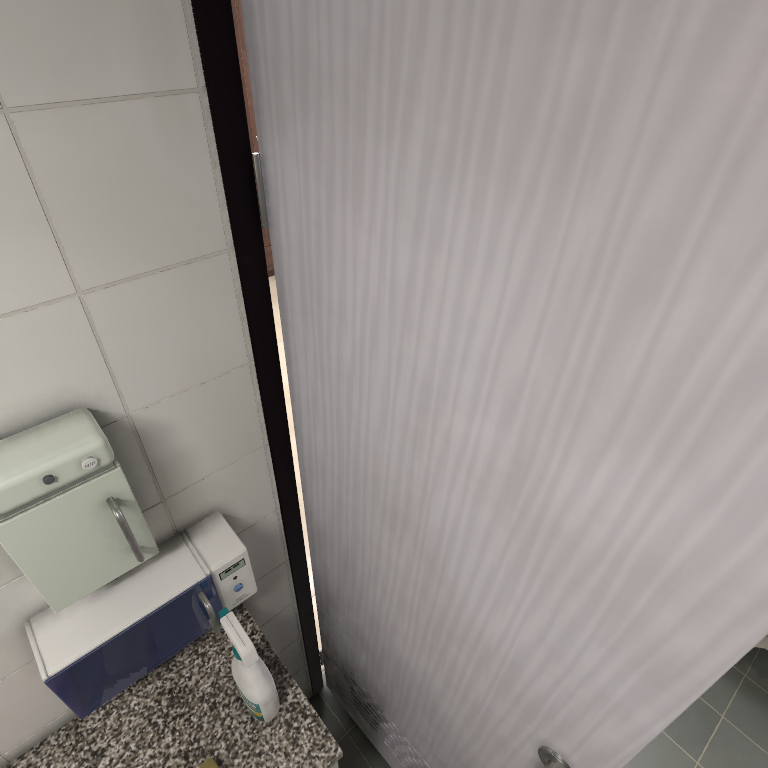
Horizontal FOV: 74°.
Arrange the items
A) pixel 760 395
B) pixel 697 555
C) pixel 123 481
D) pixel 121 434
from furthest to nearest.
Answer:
pixel 121 434, pixel 123 481, pixel 697 555, pixel 760 395

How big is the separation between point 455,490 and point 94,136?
58.2 cm

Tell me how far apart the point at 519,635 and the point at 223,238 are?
2.241ft

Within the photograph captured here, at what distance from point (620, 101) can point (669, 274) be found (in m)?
0.119

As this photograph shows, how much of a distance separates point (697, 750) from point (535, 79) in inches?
83.43

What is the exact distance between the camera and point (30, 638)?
770mm

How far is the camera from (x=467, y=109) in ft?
1.355

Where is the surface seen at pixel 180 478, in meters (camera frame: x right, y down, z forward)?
(-0.345, 0.160, 0.859)

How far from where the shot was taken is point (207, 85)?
58.7 cm

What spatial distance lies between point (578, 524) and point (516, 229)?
0.306 m

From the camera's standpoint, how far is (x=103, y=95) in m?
0.528

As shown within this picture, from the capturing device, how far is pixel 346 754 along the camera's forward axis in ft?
5.325

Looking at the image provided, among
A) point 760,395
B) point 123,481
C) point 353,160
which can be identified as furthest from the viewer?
point 123,481

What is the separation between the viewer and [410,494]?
0.754m

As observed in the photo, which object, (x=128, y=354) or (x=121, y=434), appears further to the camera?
(x=121, y=434)

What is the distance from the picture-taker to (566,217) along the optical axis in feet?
1.283

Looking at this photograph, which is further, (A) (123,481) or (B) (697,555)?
(A) (123,481)

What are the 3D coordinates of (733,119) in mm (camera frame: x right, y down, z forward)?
(202, -153, 292)

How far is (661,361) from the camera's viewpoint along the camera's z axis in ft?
1.264

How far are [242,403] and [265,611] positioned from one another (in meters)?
0.664

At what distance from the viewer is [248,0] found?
54.7cm

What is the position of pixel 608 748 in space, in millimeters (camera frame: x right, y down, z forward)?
(293, 476, 662)
